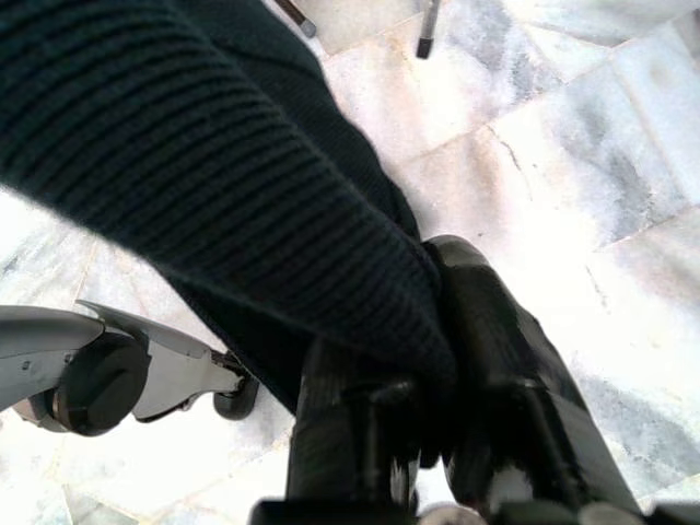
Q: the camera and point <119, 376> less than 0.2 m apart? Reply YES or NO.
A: NO
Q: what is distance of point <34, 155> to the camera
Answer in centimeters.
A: 6.4
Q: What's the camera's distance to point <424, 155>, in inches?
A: 29.9
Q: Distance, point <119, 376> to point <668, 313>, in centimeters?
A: 72.3
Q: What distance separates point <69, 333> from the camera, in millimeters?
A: 344
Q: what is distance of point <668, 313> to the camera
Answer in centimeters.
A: 65.1
